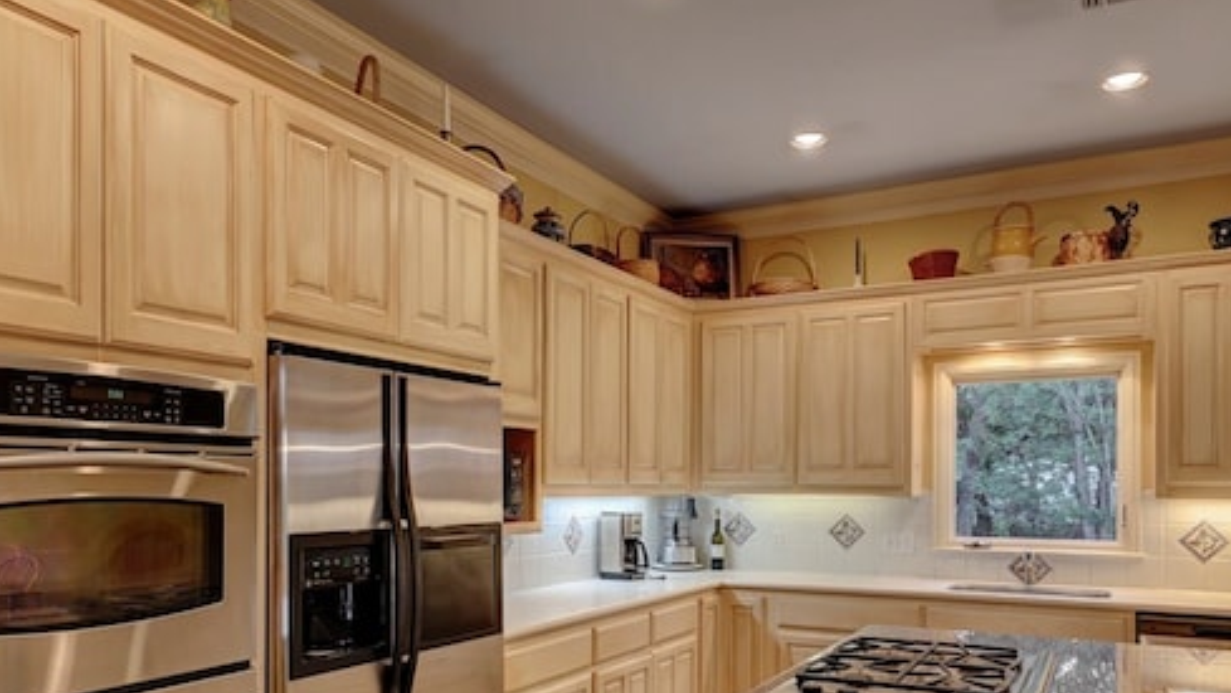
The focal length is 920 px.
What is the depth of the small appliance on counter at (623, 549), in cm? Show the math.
Endpoints: (623, 511), (623, 579)
Physical span ≈ 32.6 cm
Span in pixels = 579 - 511 = 68 px
Depth = focal length * physical span / span in pixels = 920 * 32.6 / 68 = 441.1 cm
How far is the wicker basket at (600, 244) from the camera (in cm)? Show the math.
Endpoints: (567, 229), (622, 255)
Physical span ≈ 28.0 cm
Span in pixels = sqrt((622 - 567)^2 + (255 - 229)^2) = 61 px
Depth = focal length * physical span / span in pixels = 920 * 28.0 / 61 = 422.3 cm
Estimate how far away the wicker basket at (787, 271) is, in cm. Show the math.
Endpoints: (748, 286), (817, 286)
Physical span ≈ 35.4 cm
Span in pixels = 817 - 748 = 69 px
Depth = focal length * physical span / span in pixels = 920 * 35.4 / 69 = 472.0 cm
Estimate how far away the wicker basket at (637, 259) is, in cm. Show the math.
Endpoints: (622, 227), (658, 284)
Physical span ≈ 31.5 cm
Span in pixels = sqrt((658 - 622)^2 + (284 - 227)^2) = 67 px
Depth = focal length * physical span / span in pixels = 920 * 31.5 / 67 = 432.5 cm
